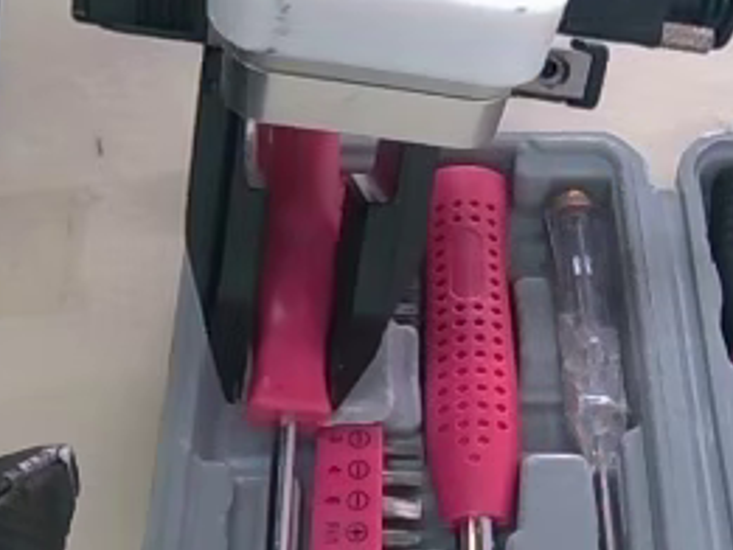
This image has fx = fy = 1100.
Camera-to-smooth driver at (296, 307) range? Round it.

~10 inches

What's the range from the camera to the surface at (68, 296)? Round it.

~12 inches

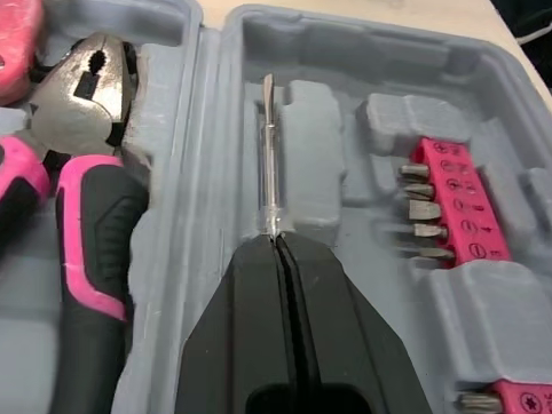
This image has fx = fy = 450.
Camera-to-pliers at (86, 108) range? Round it.

~5 inches

What's the range from the camera to the slim screwdriver at (268, 142)? Round it.

~5 inches

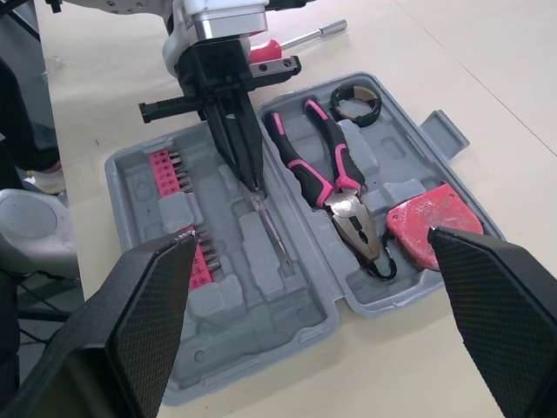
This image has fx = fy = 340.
Camera-to-pink-handled screwdriver at (291, 44) range? Round it.

~14 inches

What's the range from the camera to the surface at (220, 122)? Round it.

~10 inches

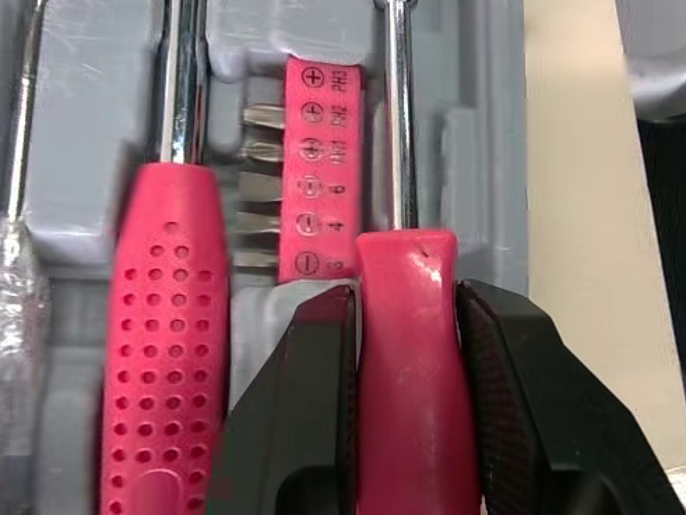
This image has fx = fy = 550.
Camera-to-driver at (404, 263) range? Round it.

~4 inches

What's the range from the camera to the surface at (238, 221)? Round it.

~5 inches

